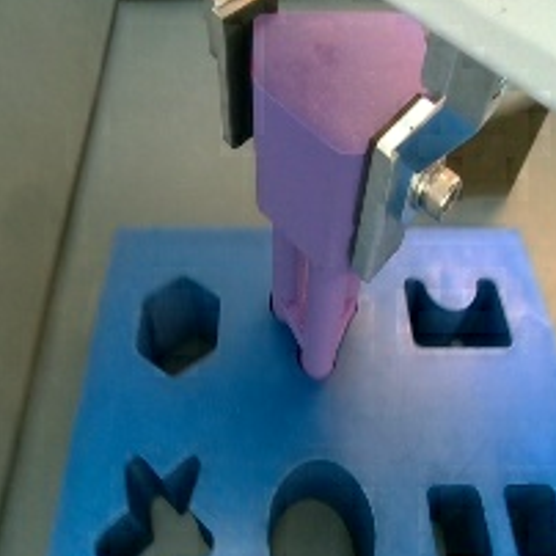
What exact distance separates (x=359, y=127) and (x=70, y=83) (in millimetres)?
298

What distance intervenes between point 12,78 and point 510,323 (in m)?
0.333

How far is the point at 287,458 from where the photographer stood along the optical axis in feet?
0.606

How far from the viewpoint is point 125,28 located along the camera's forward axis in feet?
1.338

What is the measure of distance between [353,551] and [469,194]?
20.9 centimetres

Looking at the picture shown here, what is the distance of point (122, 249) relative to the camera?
0.759 feet

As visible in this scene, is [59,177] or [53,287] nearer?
[53,287]

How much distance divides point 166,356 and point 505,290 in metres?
0.188

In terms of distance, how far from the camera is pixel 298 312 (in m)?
0.198

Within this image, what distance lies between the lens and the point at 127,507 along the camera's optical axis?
176 millimetres

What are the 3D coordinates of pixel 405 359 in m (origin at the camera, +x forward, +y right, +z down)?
(0.207, 0.061, 0.029)

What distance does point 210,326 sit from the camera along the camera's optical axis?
24.2 centimetres

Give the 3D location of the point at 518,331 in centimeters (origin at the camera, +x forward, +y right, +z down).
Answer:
(21.5, 12.1, 2.0)

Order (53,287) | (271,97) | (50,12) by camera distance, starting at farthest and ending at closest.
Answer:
(50,12), (53,287), (271,97)

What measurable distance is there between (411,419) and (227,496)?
85 millimetres

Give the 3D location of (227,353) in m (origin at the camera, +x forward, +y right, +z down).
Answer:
(0.206, -0.024, 0.027)

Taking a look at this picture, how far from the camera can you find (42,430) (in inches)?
9.32

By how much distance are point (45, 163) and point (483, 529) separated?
305mm

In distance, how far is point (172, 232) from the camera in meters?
0.237

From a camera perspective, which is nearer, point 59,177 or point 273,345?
point 273,345

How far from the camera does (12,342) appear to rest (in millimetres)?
243

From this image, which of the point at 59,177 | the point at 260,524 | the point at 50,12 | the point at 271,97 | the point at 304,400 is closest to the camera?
the point at 271,97
